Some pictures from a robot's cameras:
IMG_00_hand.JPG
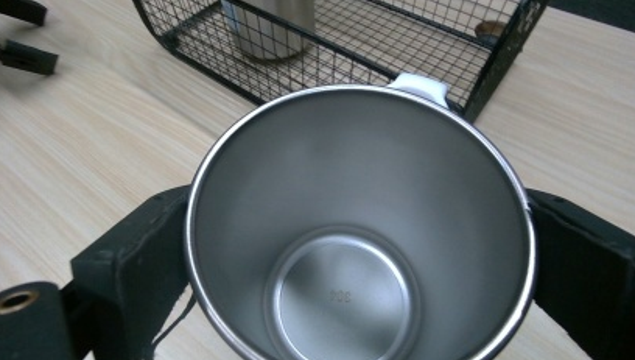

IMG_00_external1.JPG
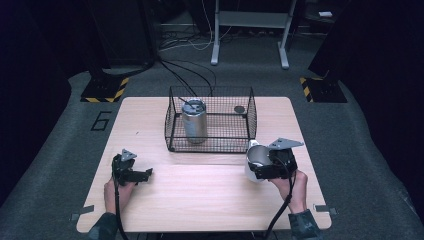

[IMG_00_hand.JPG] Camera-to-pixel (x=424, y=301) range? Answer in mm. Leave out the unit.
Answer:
106
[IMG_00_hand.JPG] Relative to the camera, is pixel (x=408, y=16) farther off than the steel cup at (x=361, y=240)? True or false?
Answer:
true
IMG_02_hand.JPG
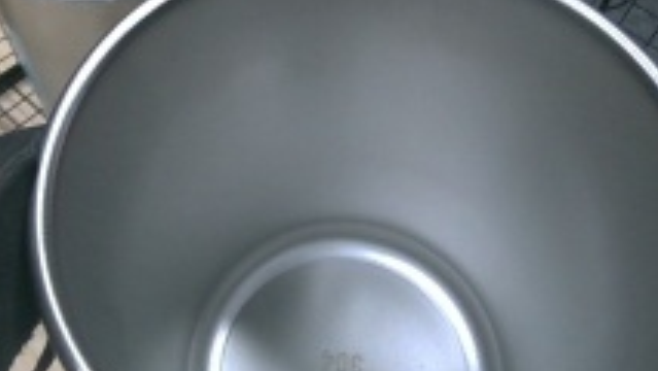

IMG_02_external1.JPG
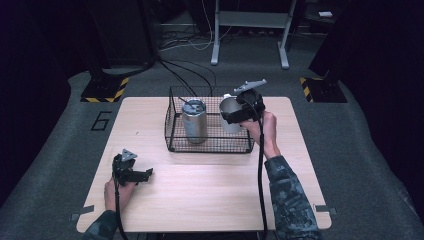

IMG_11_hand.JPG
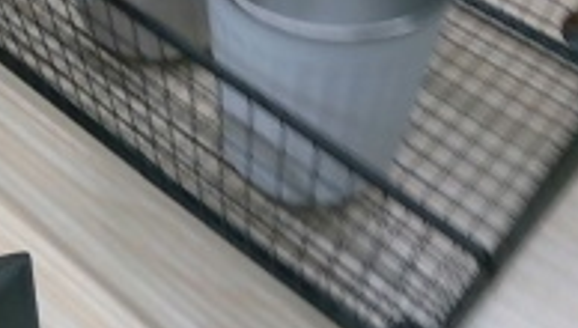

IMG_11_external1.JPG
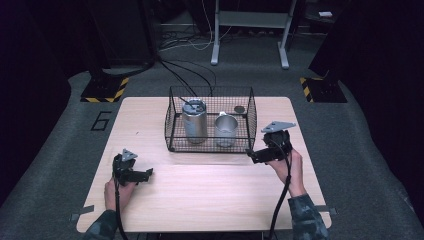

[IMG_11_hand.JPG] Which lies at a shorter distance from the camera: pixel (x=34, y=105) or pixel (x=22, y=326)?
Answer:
pixel (x=22, y=326)
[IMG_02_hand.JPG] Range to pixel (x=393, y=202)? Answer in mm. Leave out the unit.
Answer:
130
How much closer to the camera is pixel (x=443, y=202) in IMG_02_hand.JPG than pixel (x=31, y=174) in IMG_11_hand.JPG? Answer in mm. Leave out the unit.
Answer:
174
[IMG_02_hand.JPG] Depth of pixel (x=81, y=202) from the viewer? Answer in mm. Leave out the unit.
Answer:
89
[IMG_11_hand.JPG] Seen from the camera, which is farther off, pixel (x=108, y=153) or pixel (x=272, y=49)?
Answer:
pixel (x=108, y=153)
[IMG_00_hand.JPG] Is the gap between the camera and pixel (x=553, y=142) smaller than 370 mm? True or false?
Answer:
true
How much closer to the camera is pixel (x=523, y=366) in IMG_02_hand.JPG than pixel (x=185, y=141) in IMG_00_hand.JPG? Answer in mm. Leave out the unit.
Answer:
188
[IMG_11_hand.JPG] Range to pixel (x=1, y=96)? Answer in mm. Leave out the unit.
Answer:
326
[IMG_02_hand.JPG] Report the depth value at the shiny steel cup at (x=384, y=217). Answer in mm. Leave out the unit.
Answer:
132
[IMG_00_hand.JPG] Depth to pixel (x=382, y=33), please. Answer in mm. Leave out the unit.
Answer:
372
